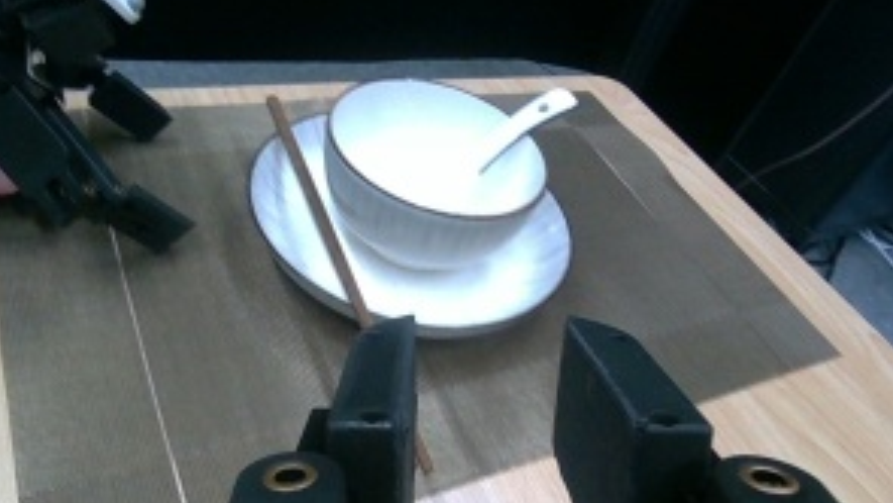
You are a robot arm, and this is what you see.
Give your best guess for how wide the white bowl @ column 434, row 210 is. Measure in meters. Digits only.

0.111

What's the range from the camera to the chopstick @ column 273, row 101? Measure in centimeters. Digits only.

38.1

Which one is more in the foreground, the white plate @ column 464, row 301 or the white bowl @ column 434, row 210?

white bowl

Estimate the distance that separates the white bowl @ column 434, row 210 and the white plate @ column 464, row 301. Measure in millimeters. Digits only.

78

